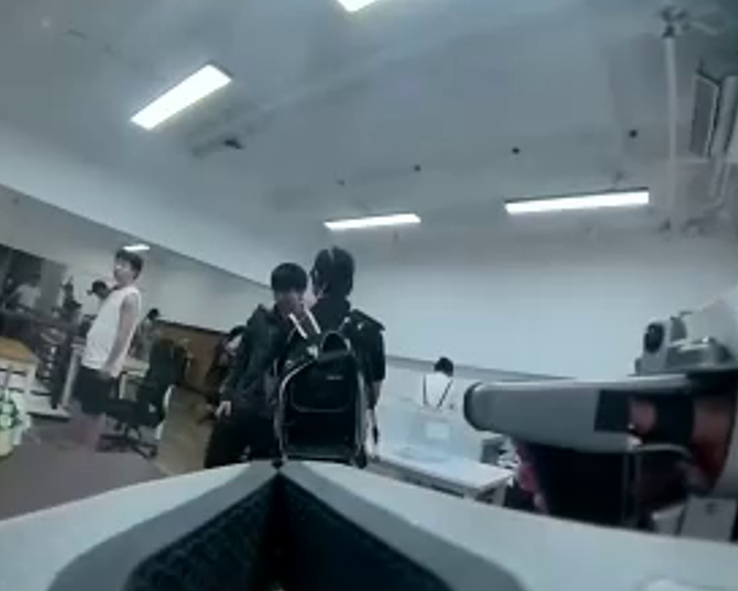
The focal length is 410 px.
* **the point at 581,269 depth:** 450.0 centimeters
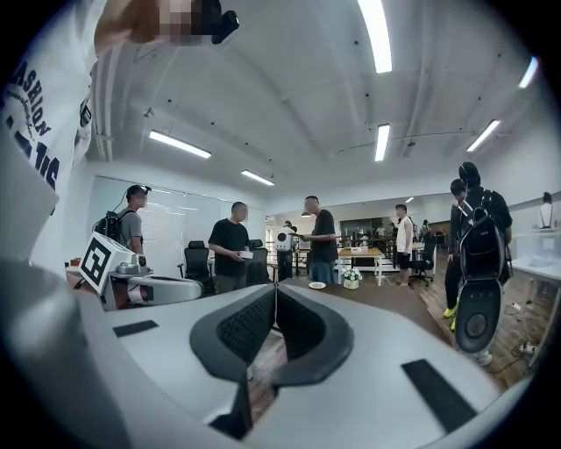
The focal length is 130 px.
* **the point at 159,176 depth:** 262.4 centimeters
